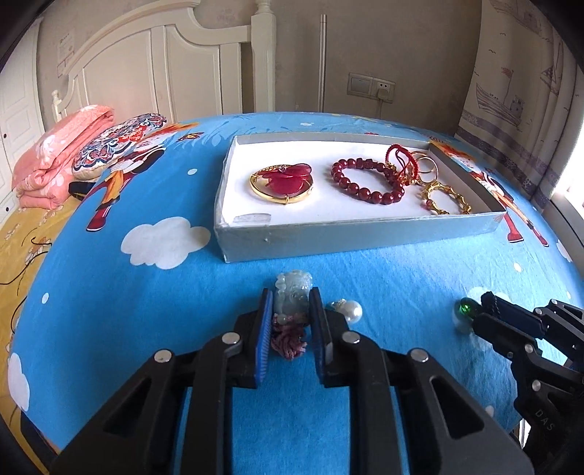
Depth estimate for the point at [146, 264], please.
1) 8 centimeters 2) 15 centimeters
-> 2
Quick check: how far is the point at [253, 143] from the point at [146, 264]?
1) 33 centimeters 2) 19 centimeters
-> 2
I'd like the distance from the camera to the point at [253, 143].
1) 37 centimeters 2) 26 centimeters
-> 2
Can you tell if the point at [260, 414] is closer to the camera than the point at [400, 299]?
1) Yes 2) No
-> 1
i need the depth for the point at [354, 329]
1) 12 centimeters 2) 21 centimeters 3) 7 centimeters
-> 1
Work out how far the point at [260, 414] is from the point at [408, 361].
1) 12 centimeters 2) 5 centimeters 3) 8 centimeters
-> 3
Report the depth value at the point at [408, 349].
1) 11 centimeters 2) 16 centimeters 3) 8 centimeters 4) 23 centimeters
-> 1
